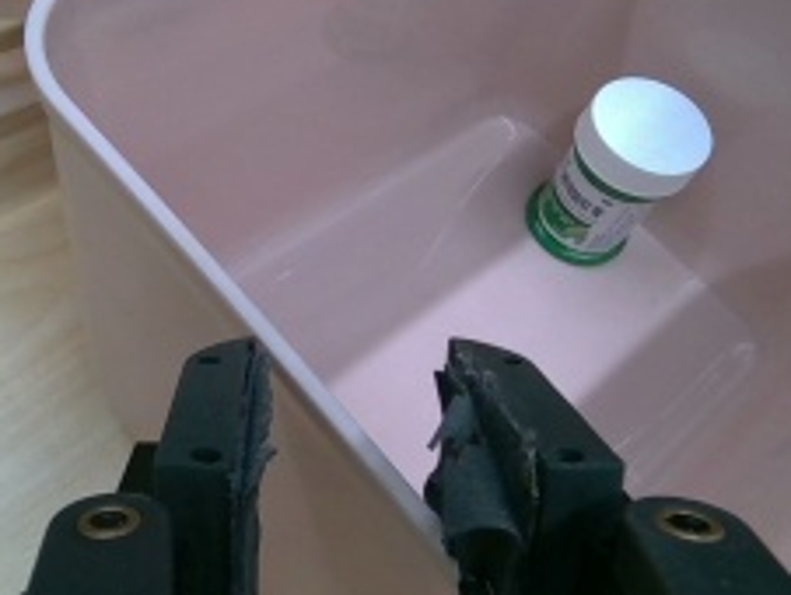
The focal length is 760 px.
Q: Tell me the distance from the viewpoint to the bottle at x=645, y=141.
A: The bottle at x=645, y=141 appears at a camera distance of 9.3 inches.
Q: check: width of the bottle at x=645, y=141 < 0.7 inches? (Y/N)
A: N.
